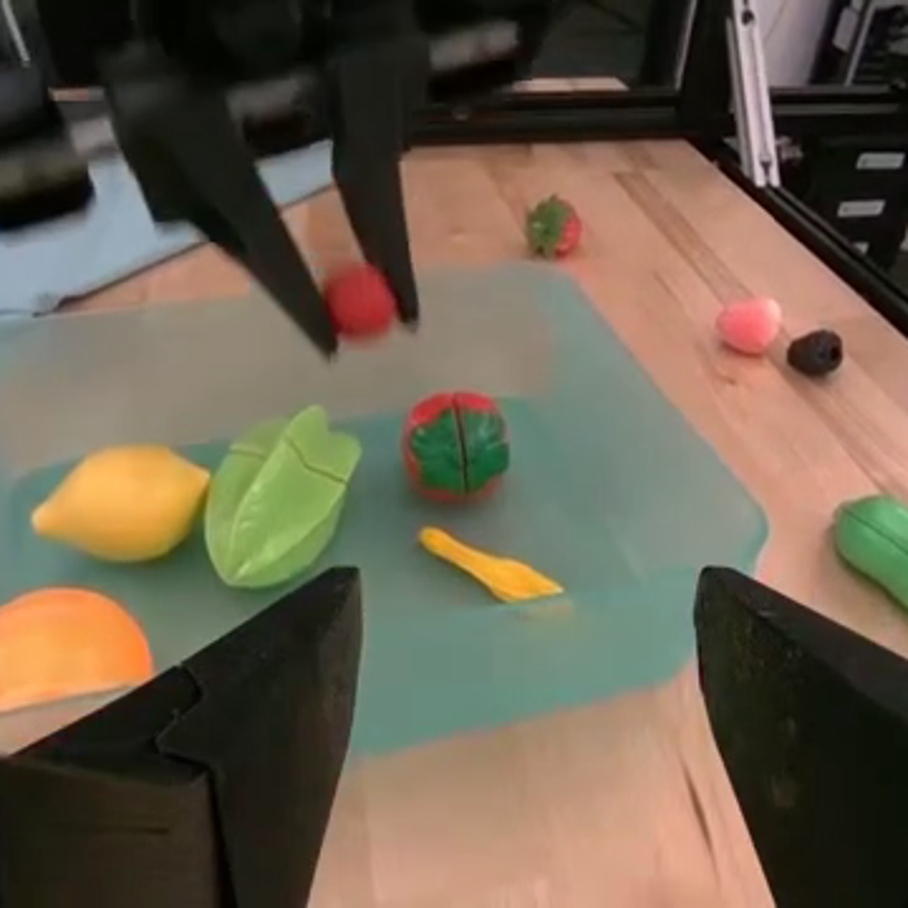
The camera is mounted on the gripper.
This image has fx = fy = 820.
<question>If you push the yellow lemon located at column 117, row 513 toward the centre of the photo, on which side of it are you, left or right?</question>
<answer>Left</answer>
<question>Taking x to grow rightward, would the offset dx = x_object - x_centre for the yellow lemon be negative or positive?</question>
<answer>Negative</answer>
